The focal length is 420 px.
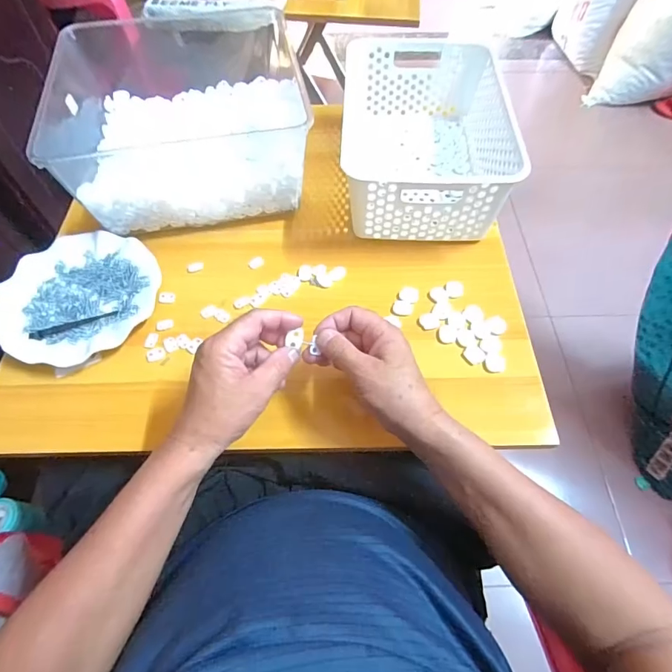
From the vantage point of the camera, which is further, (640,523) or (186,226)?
(640,523)

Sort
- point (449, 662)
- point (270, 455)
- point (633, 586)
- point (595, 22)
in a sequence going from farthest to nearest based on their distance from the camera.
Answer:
point (595, 22) → point (270, 455) → point (633, 586) → point (449, 662)

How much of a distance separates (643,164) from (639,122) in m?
0.157

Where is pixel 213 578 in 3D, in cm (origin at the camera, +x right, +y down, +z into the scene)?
(-9.2, 18.1, 31.5)

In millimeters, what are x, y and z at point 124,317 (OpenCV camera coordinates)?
(-245, -21, 489)

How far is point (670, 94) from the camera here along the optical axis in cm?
147.0

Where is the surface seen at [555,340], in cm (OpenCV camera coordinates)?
(54.8, 1.2, 105.6)

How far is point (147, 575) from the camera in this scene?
0.329 m

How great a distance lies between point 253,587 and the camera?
0.286 metres

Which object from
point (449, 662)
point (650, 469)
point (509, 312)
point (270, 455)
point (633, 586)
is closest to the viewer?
point (449, 662)

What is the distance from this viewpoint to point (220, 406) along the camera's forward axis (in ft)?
1.077

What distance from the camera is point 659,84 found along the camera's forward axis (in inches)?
56.95

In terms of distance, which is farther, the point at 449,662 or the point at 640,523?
the point at 640,523

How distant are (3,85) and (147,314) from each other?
603 millimetres

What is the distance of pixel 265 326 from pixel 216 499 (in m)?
0.193

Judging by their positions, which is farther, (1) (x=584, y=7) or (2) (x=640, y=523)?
(1) (x=584, y=7)

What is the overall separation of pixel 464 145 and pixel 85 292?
22.47 inches

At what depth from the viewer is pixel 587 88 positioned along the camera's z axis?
5.426 feet

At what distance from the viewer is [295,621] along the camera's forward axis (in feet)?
0.862

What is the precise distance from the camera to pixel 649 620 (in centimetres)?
29.4

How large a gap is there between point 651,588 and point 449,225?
0.396 meters

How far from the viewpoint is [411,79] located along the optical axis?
65.0 cm

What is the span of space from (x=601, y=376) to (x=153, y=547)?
0.942 m
